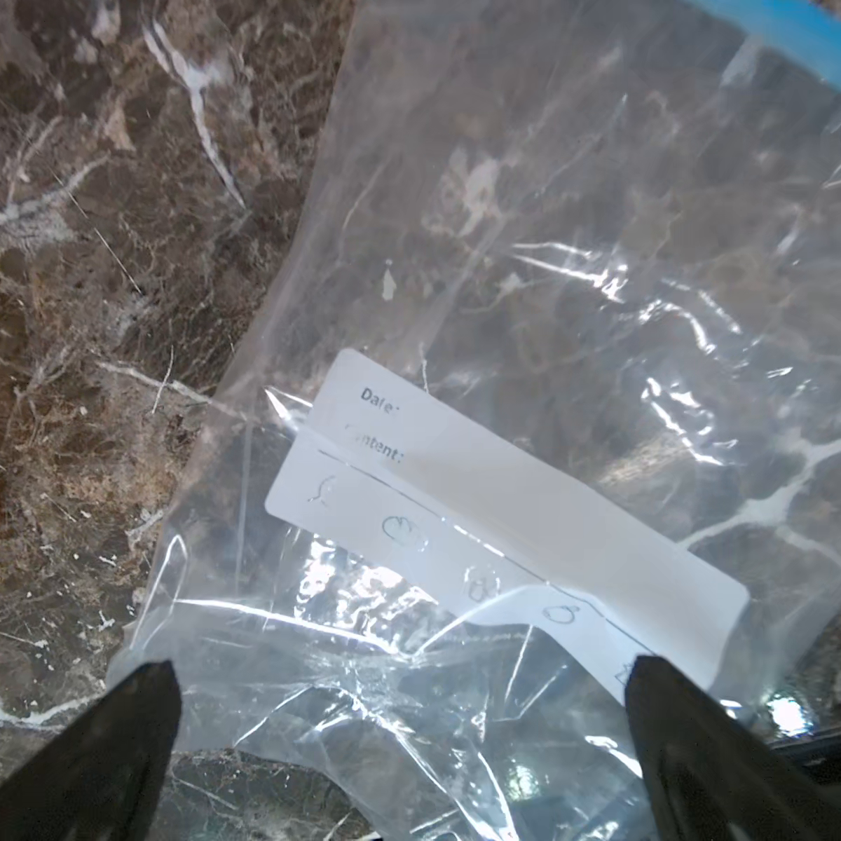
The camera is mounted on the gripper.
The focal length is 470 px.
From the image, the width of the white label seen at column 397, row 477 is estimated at 50 millimeters.
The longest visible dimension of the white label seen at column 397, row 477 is 138 millimeters.
